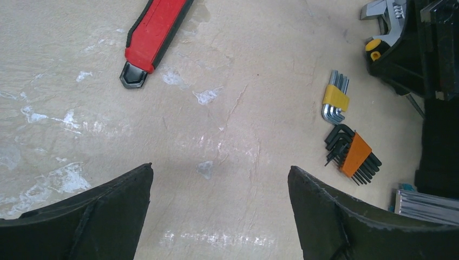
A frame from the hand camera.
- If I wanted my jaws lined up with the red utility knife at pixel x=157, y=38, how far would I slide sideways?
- It's 57 mm left.
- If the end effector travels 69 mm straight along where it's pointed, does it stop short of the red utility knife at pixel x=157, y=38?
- Yes
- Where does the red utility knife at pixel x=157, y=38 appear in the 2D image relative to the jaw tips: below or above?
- In the 2D image, the red utility knife at pixel x=157, y=38 is above the jaw tips.
